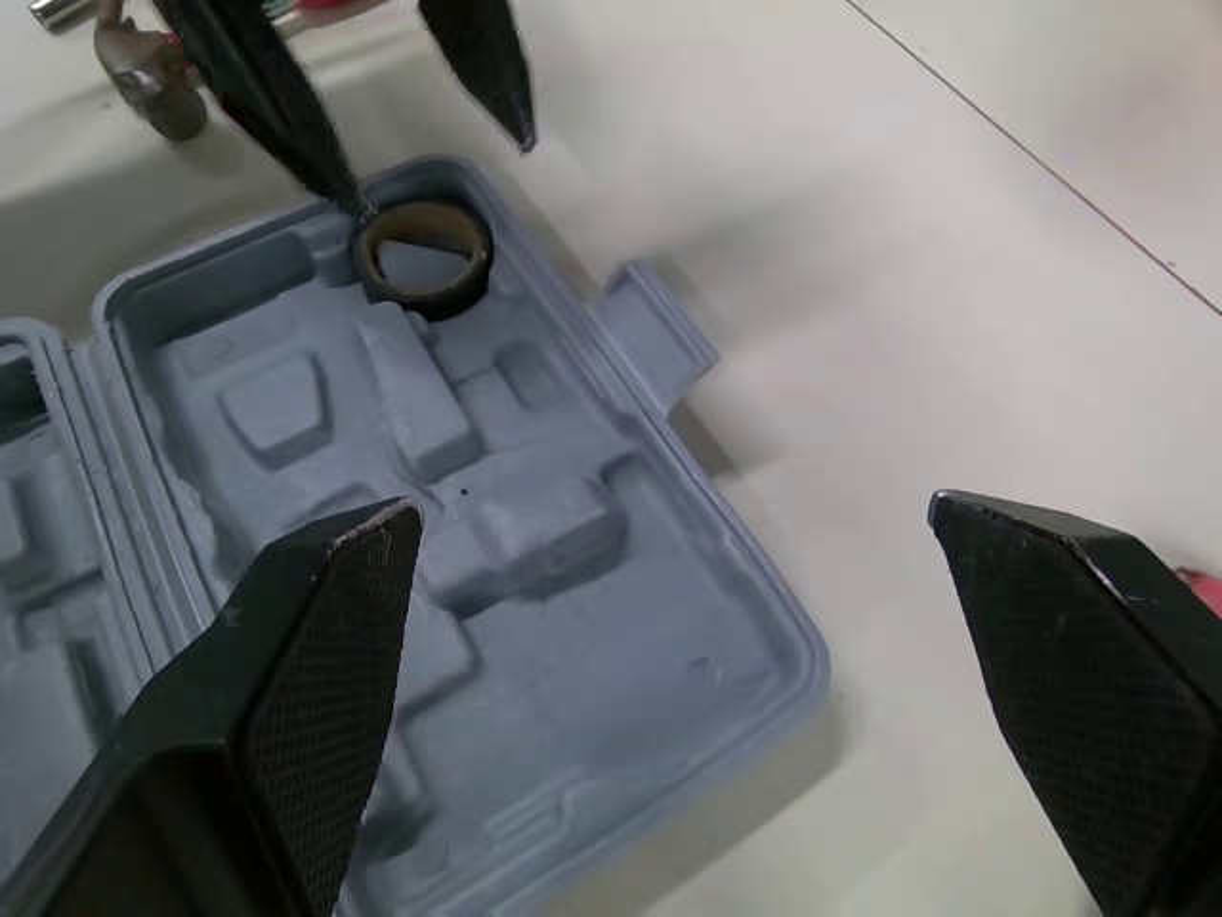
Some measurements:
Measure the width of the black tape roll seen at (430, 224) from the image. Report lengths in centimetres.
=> Best guess: 4.2 cm.
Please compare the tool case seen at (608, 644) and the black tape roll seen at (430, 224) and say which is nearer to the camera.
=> The closer one is the tool case.
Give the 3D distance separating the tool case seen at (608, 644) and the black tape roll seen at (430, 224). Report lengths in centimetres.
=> Close to 14.4 cm.
